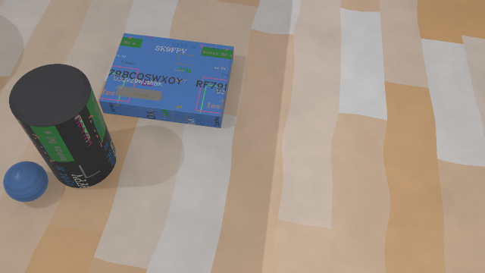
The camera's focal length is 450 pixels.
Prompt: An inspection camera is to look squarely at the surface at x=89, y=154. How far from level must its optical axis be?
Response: About 0°.

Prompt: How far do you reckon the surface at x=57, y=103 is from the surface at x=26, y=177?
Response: About 4.0 inches.

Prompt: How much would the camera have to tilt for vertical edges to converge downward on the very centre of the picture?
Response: About 32°.

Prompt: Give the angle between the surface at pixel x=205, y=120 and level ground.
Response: About 90°.

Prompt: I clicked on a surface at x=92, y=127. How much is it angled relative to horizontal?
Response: About 90°.

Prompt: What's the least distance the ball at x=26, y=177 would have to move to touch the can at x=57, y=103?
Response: About 0.2 inches.

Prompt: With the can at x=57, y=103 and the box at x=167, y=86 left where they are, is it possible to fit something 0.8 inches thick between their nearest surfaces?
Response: Yep.

